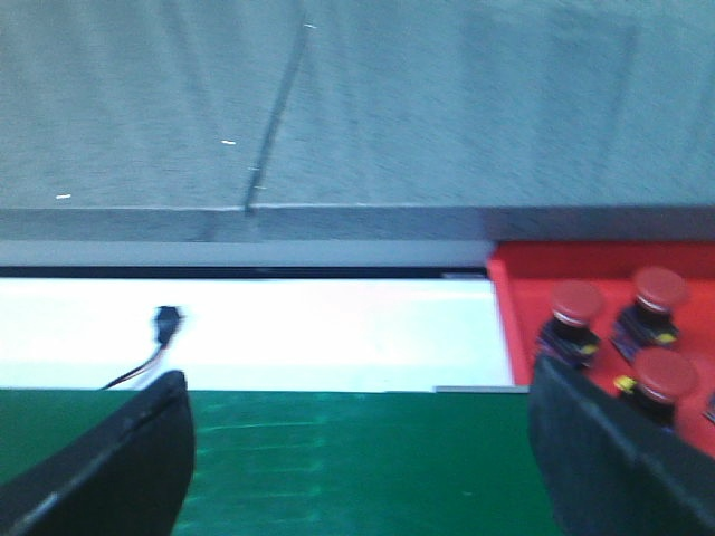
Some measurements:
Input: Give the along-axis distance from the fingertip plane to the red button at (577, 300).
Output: About 26.5 cm along the axis.
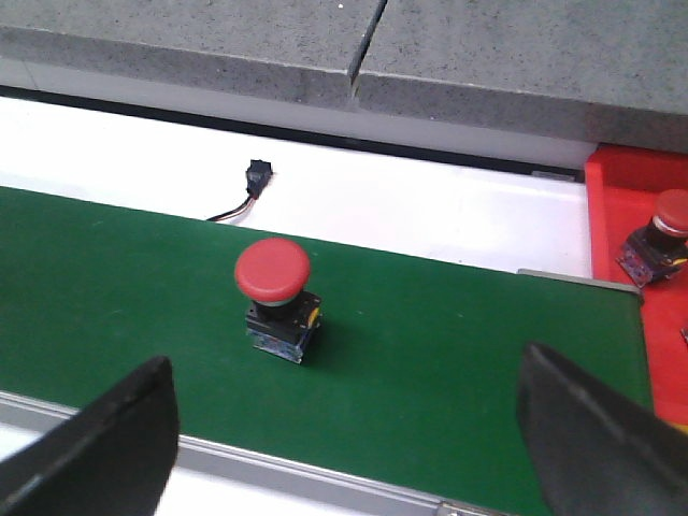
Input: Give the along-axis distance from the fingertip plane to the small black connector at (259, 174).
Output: About 38.7 cm along the axis.
